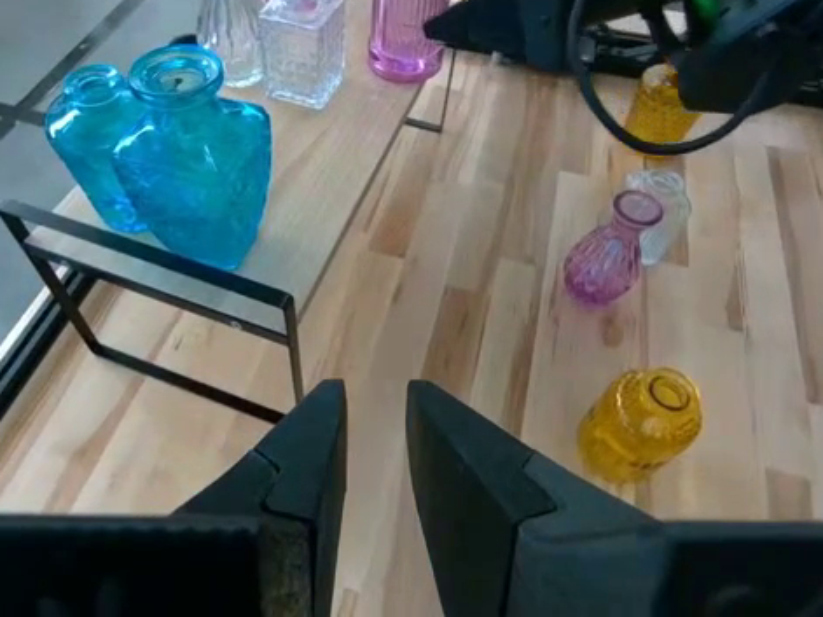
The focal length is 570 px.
Relative position in the image: is the big teal vase seen at 191,156 right or left of the tall pink vase seen at 404,55? Answer in JSON.
Answer:
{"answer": "left"}
Which way — right or left — should the gripper move to back off from the slim pink vase seen at 601,268? Answer in JSON.
Answer:
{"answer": "left"}
Judging by the image, which way, down or up, should the tall pink vase seen at 404,55 go to reach the slim pink vase seen at 601,268? Answer in JSON.
Answer:
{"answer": "down"}
Would carrying the big teal vase seen at 191,156 to the tall pink vase seen at 404,55 move it farther from the camera or closer to the camera? Answer in JSON.
Answer:
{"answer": "farther"}
If the slim pink vase seen at 601,268 is the reference, is the big teal vase seen at 191,156 closer to the camera or farther away? Answer in JSON.
Answer:
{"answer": "closer"}
Starting from the big teal vase seen at 191,156, which way in the image do you go to reach the tall pink vase seen at 404,55: up or down? Answer in JSON.
Answer:
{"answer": "up"}
